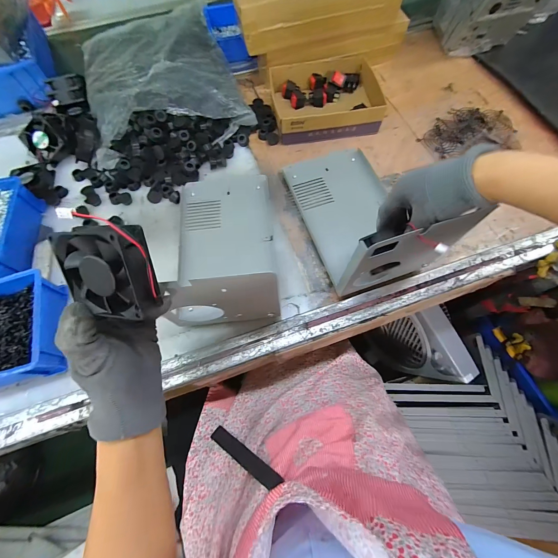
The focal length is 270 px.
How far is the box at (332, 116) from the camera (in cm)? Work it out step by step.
Edge pixels: (272, 107), (382, 92)
Physical span ≈ 23.1 cm
Span in pixels = sqrt((382 - 272)^2 + (107 - 92)^2) = 111 px
Depth = focal length * physical span / span in pixels = 270 * 23.1 / 111 = 56.2 cm
